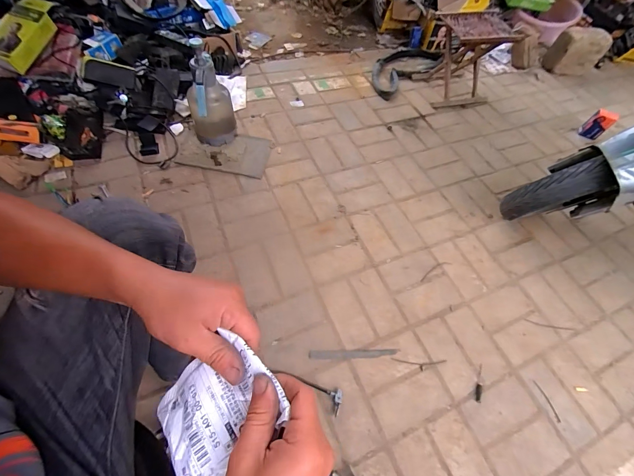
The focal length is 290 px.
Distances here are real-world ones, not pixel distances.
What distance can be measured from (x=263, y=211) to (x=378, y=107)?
75.9 centimetres

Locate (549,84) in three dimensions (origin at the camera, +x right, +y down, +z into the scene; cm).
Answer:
(123.3, -81.3, 152.5)

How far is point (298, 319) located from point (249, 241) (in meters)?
0.286

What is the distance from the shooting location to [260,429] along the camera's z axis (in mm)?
208

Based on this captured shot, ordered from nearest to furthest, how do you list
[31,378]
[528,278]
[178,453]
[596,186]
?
[178,453]
[31,378]
[596,186]
[528,278]

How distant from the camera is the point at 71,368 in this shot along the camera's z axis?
31.8 cm

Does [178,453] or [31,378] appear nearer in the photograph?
[178,453]

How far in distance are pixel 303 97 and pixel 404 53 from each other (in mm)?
688

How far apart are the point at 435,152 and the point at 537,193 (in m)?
0.470

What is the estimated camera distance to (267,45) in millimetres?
1536

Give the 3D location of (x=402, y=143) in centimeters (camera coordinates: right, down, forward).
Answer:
(35.3, -38.8, 118.6)

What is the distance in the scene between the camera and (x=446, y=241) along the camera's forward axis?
3.098ft

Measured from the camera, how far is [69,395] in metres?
0.317

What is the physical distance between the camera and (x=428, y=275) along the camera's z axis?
875 millimetres

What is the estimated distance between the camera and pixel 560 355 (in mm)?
771

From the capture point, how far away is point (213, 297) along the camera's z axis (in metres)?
0.246

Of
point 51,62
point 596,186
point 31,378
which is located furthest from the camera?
point 51,62

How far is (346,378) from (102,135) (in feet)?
3.768

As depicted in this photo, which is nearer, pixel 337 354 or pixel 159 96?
pixel 337 354

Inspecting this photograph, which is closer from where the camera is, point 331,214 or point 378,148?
point 331,214

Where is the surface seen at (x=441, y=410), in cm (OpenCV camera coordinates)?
(29.5, 40.8, 68.3)

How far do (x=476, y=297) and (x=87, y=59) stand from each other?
1.553 meters

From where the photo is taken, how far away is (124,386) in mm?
341
